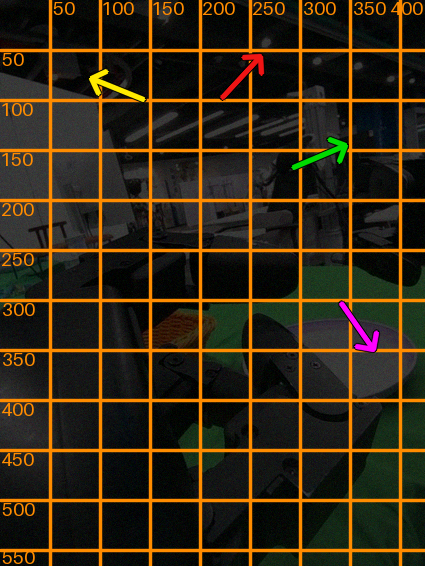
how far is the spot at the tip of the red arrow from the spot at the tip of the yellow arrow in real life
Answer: approx. 2.11 metres
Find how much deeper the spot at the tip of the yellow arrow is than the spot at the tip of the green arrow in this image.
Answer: approx. 1.34 metres
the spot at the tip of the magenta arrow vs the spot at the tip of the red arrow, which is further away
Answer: the spot at the tip of the red arrow
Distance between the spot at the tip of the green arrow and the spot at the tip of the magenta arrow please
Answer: approx. 2.78 metres
